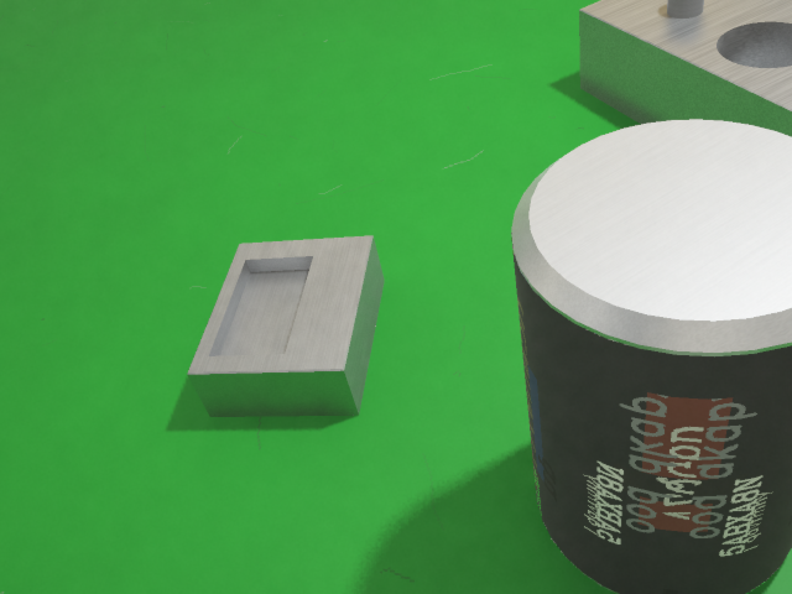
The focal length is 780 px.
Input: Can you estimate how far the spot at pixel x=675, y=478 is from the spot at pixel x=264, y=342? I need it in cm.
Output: 16
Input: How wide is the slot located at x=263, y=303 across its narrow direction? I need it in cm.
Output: 3
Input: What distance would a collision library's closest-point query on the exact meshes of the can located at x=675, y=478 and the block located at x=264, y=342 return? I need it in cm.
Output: 7
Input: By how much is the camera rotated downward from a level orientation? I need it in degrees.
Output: 43
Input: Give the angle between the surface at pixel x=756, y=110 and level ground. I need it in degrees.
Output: 90
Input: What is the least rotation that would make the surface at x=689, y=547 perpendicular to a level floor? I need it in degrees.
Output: 0
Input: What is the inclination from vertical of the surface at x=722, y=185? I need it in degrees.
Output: 90
